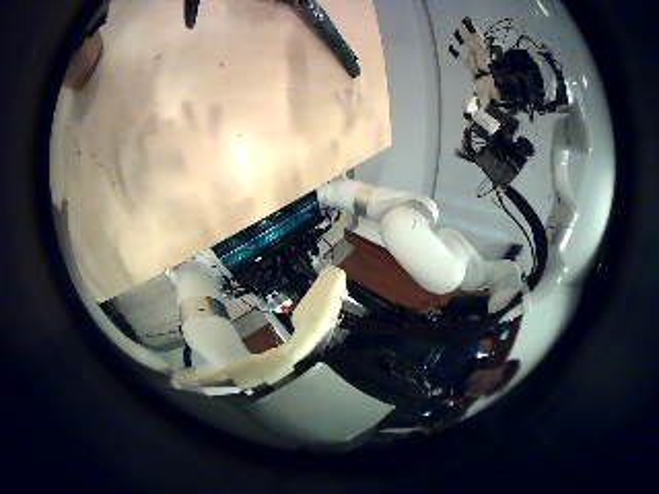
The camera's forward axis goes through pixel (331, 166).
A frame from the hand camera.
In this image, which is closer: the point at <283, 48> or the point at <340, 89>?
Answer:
The point at <283, 48>
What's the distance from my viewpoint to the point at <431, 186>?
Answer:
1060 mm
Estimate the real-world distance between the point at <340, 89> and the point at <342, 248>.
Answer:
1644 mm
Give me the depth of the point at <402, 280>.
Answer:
1156 mm
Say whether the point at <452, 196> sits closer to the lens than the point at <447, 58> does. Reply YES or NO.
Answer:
NO
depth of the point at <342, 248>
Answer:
1613 mm
